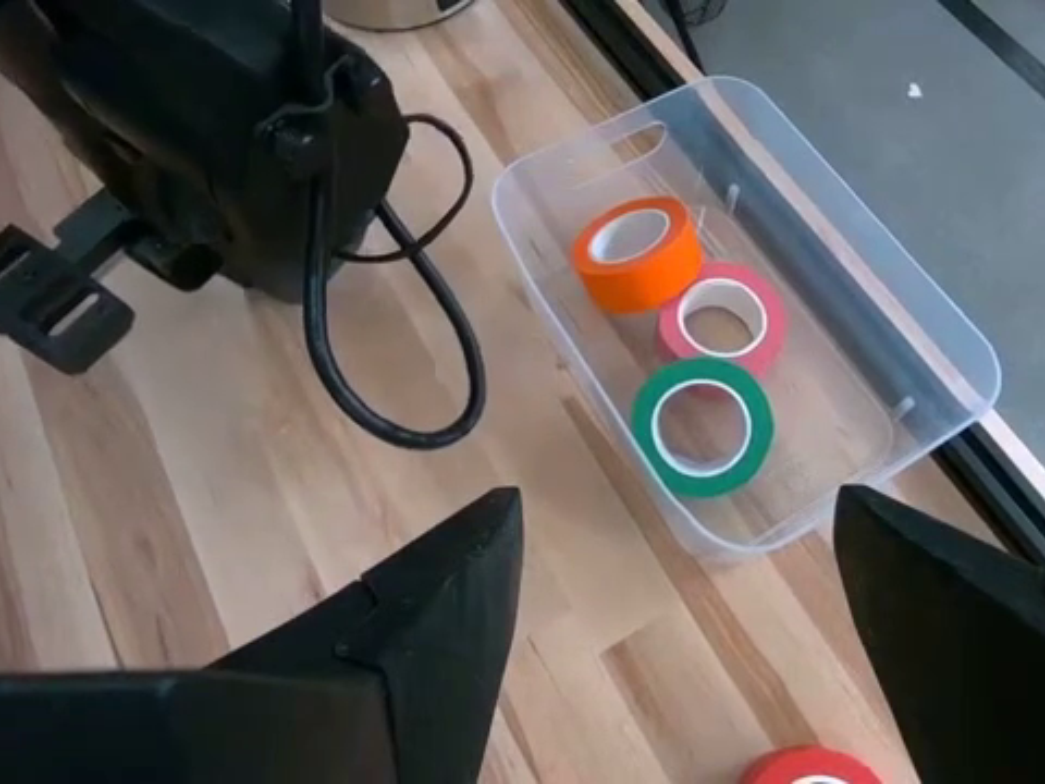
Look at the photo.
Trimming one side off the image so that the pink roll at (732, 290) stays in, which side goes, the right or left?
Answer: left
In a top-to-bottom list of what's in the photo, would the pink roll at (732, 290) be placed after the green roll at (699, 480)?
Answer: no
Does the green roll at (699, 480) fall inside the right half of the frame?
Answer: yes
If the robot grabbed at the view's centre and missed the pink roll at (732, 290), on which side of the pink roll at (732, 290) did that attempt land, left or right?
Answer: left
